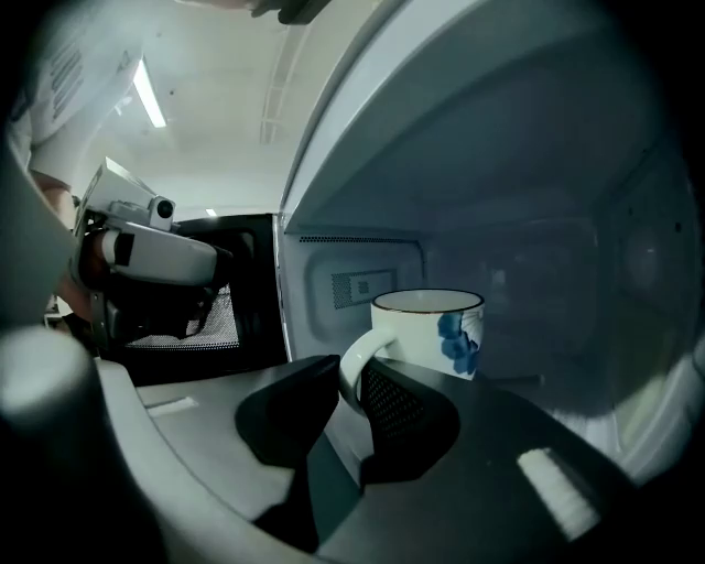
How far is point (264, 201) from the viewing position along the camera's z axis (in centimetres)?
280.0

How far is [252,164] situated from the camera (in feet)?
8.157

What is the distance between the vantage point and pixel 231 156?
2258mm

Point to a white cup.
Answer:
(432,332)

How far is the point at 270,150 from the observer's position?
2.533 meters

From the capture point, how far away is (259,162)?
8.285 feet

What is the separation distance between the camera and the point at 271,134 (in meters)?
2.256
